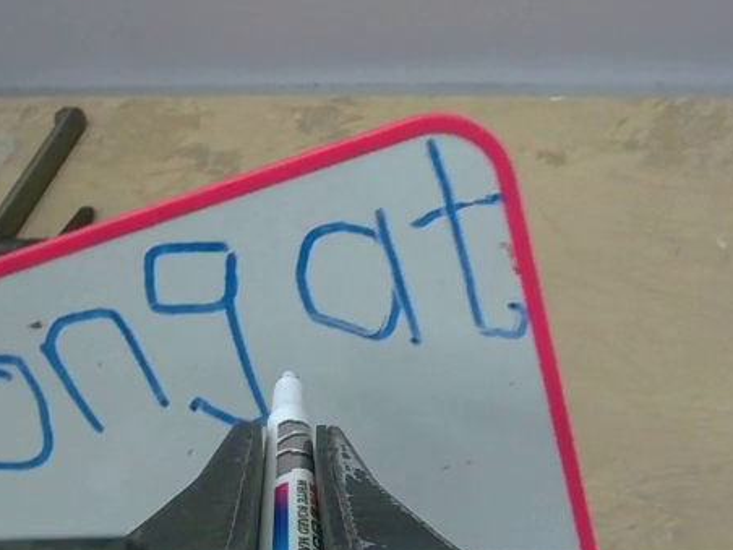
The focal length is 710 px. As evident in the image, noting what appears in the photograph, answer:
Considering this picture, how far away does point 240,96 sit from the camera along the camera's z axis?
2.226 ft

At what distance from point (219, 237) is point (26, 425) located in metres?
0.098

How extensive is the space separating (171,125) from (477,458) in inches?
20.61

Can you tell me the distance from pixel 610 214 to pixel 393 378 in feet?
1.048

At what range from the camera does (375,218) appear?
0.223 meters

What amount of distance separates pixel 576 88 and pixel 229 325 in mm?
468

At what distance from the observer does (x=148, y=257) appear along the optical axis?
0.221 meters

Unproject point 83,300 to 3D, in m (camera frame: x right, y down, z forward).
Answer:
(-0.093, 0.008, 0.223)

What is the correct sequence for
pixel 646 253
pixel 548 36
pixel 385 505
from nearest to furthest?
pixel 385 505, pixel 646 253, pixel 548 36

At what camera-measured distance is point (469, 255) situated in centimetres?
22.8

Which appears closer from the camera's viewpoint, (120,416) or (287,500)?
(287,500)

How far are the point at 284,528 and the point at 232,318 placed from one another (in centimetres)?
13.3

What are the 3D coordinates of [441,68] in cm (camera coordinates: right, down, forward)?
(6.4, -18.0, 64.1)

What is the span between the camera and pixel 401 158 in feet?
0.717

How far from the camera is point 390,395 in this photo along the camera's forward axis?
242 mm

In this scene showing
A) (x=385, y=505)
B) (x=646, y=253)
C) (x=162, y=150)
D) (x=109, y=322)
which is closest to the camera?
(x=385, y=505)

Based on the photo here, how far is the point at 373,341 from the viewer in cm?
23.4

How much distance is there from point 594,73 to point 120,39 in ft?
1.499

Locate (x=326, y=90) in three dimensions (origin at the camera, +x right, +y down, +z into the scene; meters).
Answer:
(-0.039, -0.170, 0.661)

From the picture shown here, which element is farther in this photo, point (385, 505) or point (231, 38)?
point (231, 38)

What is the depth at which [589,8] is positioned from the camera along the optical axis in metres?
0.570

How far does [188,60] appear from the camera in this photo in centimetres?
71.1

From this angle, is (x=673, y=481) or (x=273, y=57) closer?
(x=673, y=481)
